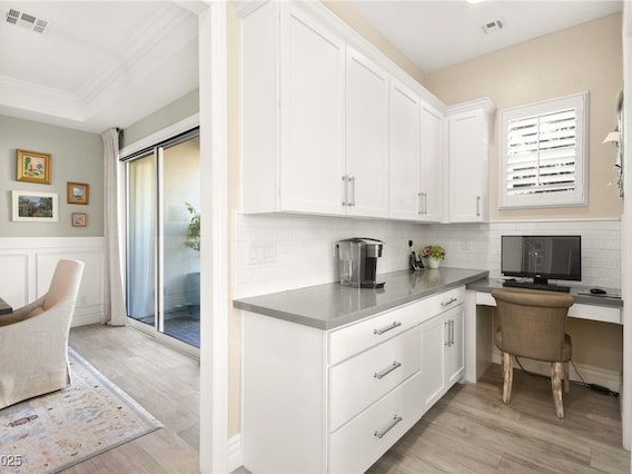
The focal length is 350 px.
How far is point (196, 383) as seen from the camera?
9.70 ft

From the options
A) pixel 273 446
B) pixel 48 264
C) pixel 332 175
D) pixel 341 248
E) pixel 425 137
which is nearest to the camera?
pixel 273 446

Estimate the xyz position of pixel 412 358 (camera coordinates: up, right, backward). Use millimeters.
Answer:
(-729, 576, -2099)

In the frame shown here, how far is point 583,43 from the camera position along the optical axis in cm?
298

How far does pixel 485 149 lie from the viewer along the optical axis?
331cm

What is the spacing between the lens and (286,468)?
1660mm

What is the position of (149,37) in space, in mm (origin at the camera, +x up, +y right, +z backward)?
(1605, -1336, -2812)

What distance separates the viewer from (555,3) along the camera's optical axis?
274 cm

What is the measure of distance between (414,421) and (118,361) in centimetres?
285

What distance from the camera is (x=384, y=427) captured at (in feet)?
6.03

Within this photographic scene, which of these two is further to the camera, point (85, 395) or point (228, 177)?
point (85, 395)

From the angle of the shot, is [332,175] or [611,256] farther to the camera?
[611,256]

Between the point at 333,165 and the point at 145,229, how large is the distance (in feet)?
11.2

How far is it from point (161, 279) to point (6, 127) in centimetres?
256

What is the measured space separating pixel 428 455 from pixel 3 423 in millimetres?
2725

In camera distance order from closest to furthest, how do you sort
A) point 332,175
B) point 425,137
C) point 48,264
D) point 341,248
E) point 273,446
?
point 273,446
point 332,175
point 341,248
point 425,137
point 48,264

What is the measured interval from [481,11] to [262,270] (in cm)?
271

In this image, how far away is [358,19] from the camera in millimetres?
2888

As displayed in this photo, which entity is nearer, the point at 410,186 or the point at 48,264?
the point at 410,186

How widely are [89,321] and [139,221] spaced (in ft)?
5.09

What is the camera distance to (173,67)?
301cm

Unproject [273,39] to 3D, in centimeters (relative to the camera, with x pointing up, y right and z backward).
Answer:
(99, -22, -176)

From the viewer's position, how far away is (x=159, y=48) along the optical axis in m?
2.84
